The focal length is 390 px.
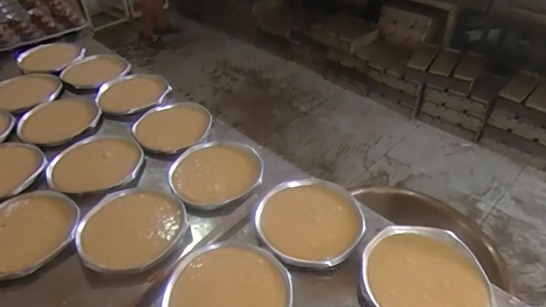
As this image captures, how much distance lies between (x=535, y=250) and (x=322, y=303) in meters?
1.539

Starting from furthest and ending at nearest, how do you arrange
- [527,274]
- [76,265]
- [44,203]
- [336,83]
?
[336,83]
[527,274]
[44,203]
[76,265]

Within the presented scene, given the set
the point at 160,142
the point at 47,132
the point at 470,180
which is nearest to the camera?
the point at 160,142

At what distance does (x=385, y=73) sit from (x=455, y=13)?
2.006 feet

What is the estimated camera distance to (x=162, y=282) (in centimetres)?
66.3

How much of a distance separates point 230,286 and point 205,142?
0.415m

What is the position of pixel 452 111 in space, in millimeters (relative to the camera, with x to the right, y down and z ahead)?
(1084, -251, 2359)

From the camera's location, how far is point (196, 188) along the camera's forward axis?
83.9 centimetres

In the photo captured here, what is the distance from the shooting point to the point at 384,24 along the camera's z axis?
260.0 cm

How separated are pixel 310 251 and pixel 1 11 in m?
1.728

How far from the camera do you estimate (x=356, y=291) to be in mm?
647

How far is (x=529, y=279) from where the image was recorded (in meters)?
1.641

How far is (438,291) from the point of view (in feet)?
2.057

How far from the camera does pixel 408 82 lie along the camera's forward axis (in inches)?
95.21

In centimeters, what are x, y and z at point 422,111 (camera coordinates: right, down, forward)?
(94.7, -26.9, 248.8)

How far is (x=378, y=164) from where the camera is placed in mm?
2173

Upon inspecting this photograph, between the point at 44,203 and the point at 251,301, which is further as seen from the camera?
the point at 44,203

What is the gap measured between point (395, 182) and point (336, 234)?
1.441 meters

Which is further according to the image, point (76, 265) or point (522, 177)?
point (522, 177)

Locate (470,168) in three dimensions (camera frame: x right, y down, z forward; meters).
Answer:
(1.079, 0.081, 2.141)

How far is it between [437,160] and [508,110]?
44.4cm

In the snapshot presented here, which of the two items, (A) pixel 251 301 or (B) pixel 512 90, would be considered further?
(B) pixel 512 90

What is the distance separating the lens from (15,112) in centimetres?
109.8
